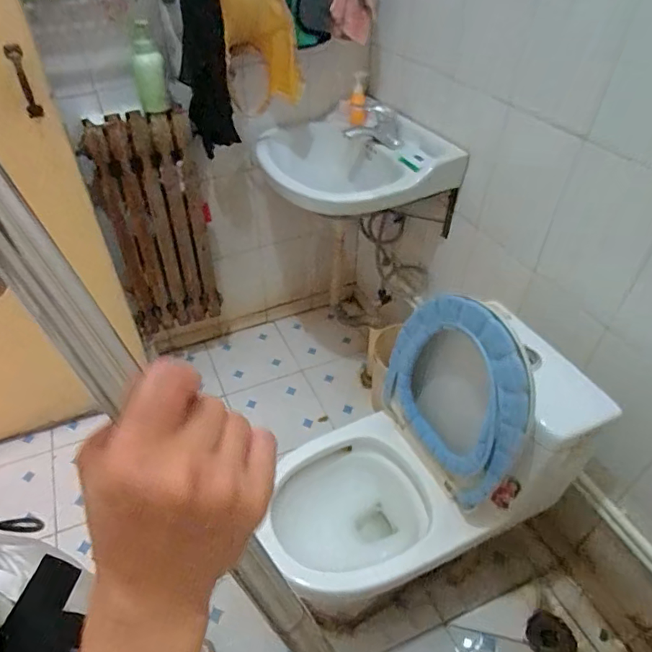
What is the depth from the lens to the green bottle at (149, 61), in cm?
120.5
